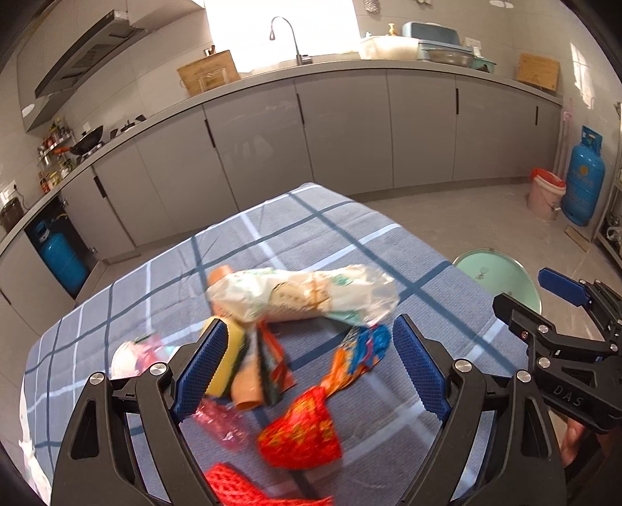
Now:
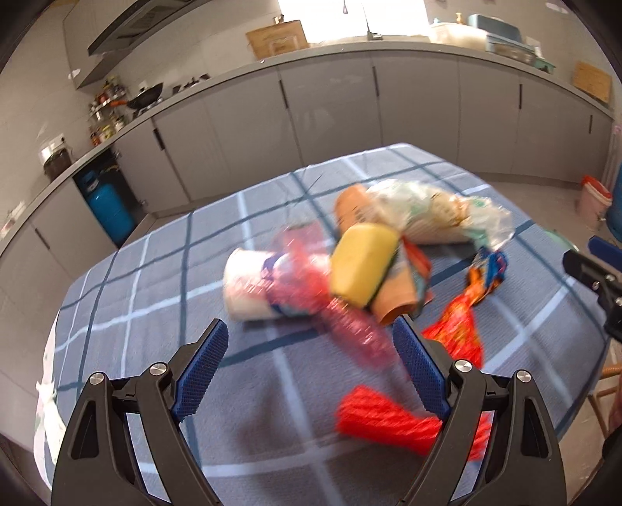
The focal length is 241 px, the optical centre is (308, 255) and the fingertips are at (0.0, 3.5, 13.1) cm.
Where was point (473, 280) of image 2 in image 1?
[335, 366]
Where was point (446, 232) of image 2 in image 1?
[308, 313]
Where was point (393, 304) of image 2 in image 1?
[239, 399]
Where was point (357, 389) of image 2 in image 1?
[215, 466]
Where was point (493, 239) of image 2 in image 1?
[366, 315]
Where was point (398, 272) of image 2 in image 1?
[246, 366]
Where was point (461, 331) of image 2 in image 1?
[301, 430]
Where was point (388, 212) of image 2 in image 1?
[231, 308]
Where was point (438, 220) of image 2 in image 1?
[289, 308]
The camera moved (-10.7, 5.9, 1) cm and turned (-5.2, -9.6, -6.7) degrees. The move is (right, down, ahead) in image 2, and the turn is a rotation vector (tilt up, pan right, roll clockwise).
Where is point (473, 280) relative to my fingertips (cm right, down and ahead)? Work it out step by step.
Same point in image 1: (335, 366)
Lens distortion: too large to triangulate
Depth by eye ≈ 18.0 cm
Right of the camera ≈ 15.0 cm
Down from the camera ≈ 2.2 cm
Offset = (right, down, depth) - fingertips = (15.0, 2.2, 18.0) - (0.0, 3.5, 13.1) = (15.0, -1.3, 4.9) cm
Between the fingers? no
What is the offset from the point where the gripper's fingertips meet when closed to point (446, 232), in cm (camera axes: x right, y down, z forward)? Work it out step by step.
Same point in image 1: (308, 313)
Lens distortion: too large to triangulate
Depth by eye ≈ 22.3 cm
Right of the camera ≈ 14.6 cm
Down from the camera ≈ -2.4 cm
Offset = (right, down, depth) - fingertips = (14.6, -2.4, 22.3) - (0.0, 3.5, 13.1) = (14.6, -5.9, 9.2) cm
Between the fingers? no
